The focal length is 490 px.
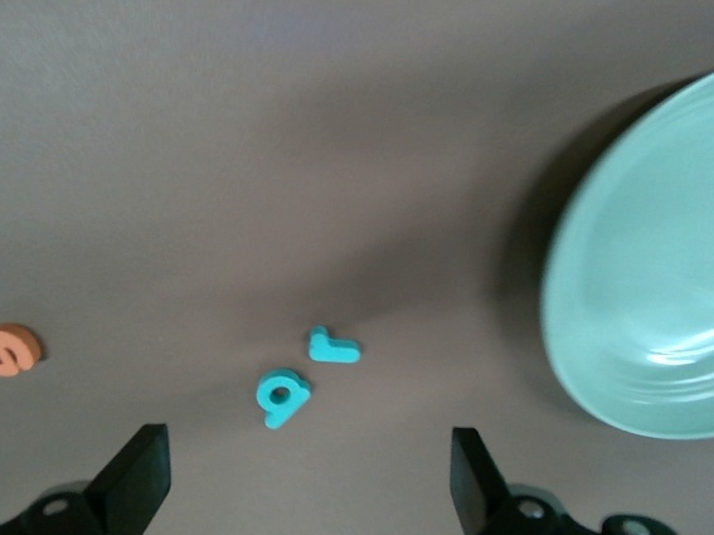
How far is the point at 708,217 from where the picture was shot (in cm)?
24.5

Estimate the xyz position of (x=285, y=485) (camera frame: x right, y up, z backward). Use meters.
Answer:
(-0.042, -0.128, -0.287)

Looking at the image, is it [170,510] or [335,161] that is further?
[170,510]

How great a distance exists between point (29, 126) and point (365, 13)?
0.486 feet

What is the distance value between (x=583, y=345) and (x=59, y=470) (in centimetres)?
29.3

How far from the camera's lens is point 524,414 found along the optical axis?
0.28 m

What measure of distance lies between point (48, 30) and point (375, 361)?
8.22 inches

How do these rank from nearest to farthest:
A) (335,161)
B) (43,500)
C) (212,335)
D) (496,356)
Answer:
(43,500)
(335,161)
(212,335)
(496,356)

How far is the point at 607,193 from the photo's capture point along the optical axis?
0.23 m

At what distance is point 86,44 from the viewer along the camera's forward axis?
7.50 inches

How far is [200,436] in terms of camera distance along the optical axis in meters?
0.27

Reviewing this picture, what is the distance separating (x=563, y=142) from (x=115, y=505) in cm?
22.2

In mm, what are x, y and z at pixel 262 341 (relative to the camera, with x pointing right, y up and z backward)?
(-48, -38, -250)

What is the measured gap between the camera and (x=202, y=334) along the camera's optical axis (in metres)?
0.24

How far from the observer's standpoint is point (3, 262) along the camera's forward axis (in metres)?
0.22

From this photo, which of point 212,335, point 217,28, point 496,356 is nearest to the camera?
point 217,28

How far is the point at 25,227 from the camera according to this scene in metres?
0.21

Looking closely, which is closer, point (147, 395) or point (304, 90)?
point (304, 90)

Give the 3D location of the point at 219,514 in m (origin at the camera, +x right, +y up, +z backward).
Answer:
(-0.082, -0.148, -0.290)

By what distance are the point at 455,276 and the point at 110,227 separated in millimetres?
166

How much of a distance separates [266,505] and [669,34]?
0.32 m

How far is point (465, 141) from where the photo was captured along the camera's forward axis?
0.22 m
